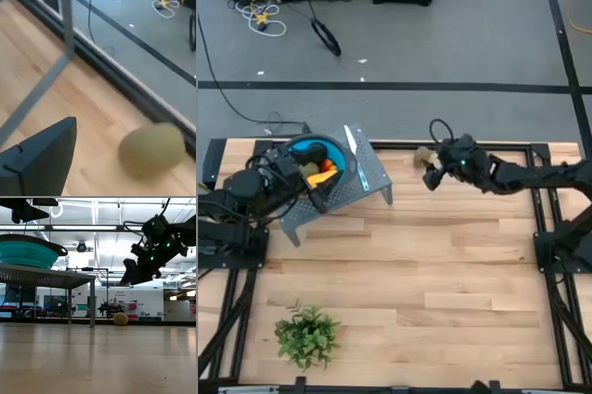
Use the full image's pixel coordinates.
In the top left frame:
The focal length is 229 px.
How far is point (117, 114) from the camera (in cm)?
30.1
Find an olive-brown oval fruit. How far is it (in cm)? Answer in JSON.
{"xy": [152, 149], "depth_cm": 22.8}
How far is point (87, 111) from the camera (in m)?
0.296
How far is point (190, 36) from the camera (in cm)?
193.5
